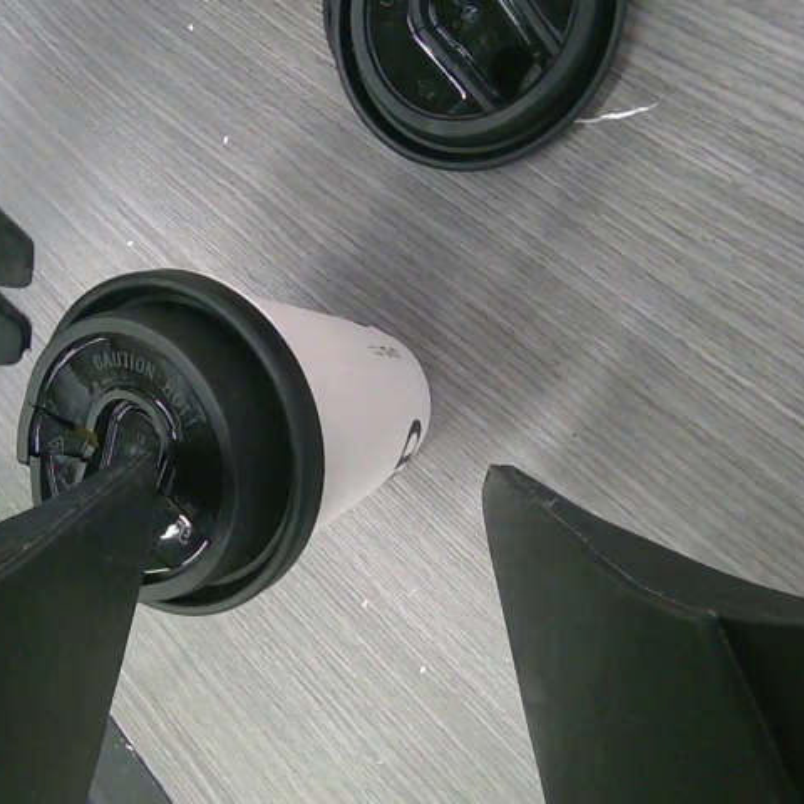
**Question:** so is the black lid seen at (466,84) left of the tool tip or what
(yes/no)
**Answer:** No

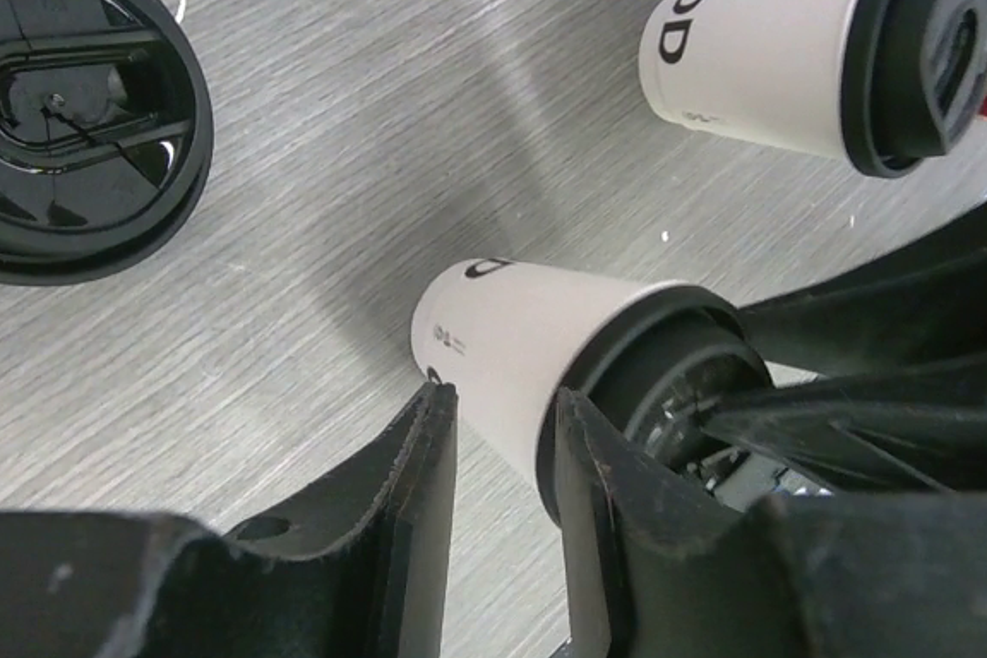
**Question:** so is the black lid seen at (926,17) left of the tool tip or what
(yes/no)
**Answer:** No

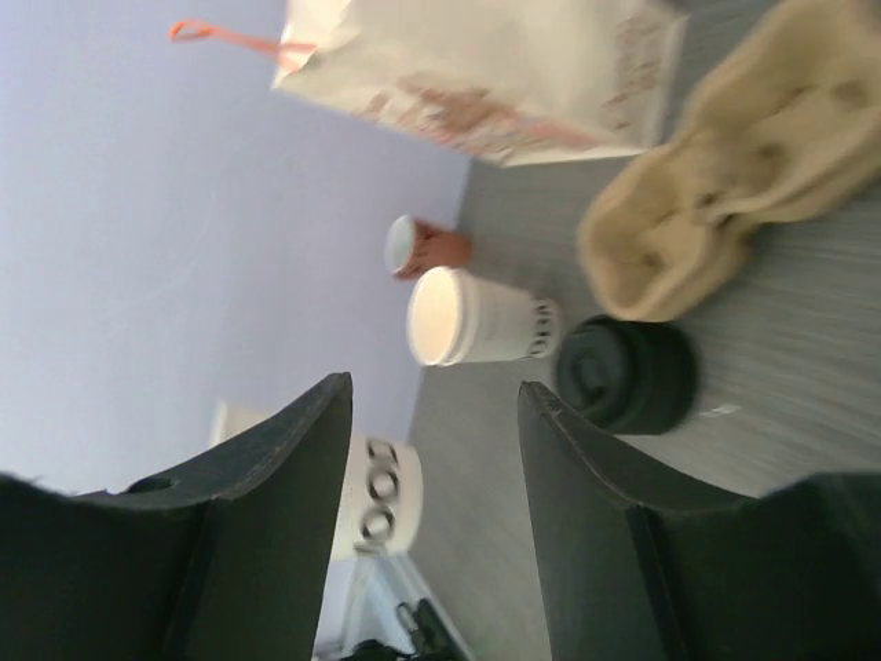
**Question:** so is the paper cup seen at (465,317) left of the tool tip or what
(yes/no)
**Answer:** No

